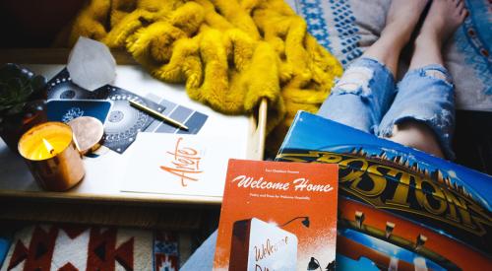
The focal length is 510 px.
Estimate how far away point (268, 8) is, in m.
1.044
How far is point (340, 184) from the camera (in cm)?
65.1
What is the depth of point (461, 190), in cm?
65.0
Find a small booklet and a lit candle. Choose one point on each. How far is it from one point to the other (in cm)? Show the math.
Small booklet: at (179, 164), depth ≈ 74.0 cm
Lit candle: at (52, 156), depth ≈ 66.4 cm
Offset in the image plane ≈ 15.5 cm
Depth offset = 74.0 - 66.4 = 7.6 cm
Total distance = sqrt(offset in the image plane^2 + depth offset^2) = sqrt(15.5^2 + 7.6^2) = 17.3 cm
